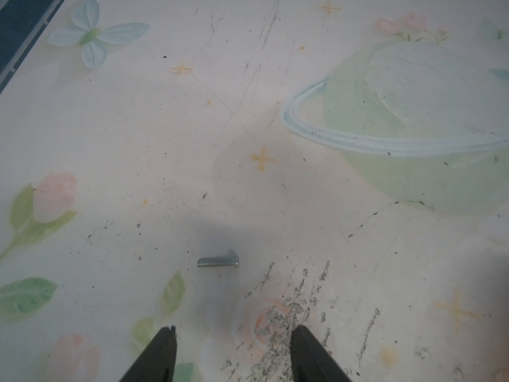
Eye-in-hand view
**Question:** Compared with the jaws, is the short screw on the left or the right?
**Answer:** left

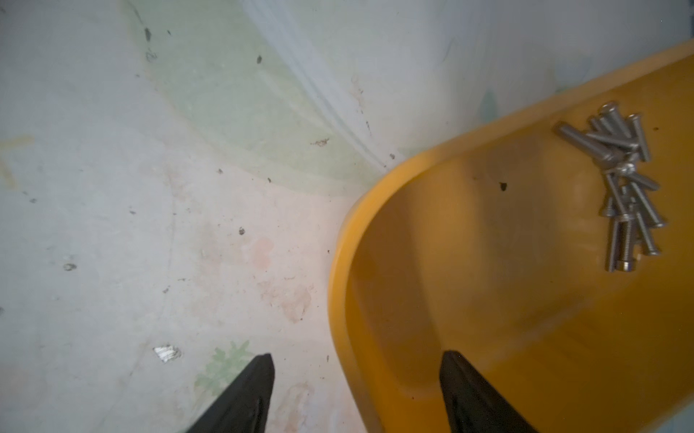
**Question:** Compared with the jaws, is the dozen screws at (624, 179) on the left or the right?
**Answer:** right

